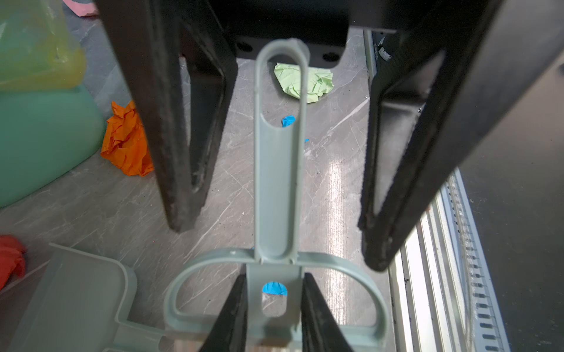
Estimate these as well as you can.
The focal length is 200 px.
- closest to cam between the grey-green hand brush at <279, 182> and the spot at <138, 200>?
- The grey-green hand brush at <279, 182> is in front.
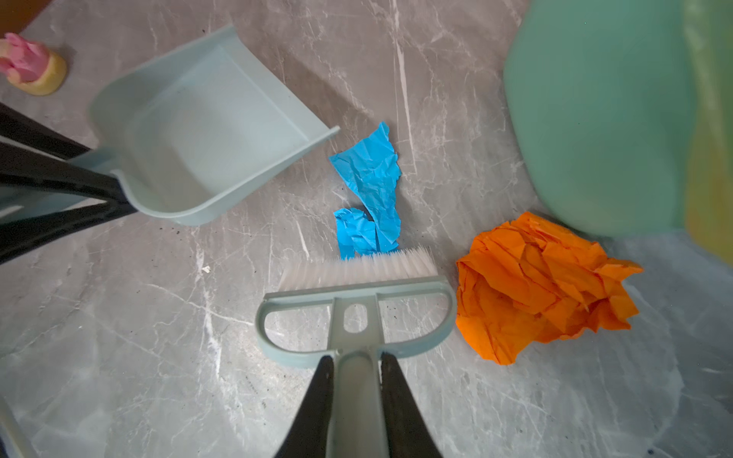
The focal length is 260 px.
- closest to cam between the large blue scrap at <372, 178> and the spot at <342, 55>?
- The large blue scrap at <372, 178> is in front.
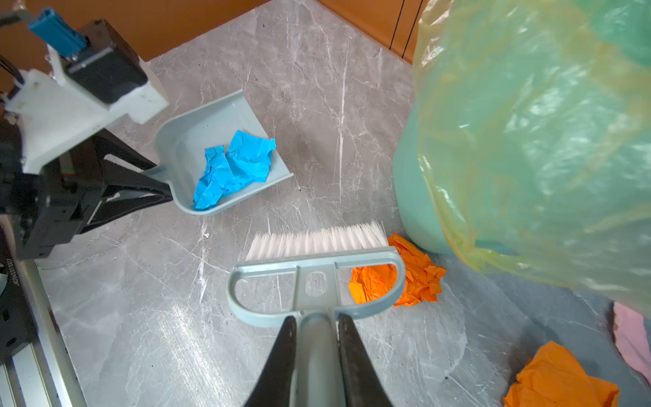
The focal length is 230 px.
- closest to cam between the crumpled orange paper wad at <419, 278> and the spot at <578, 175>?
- The spot at <578, 175> is in front.
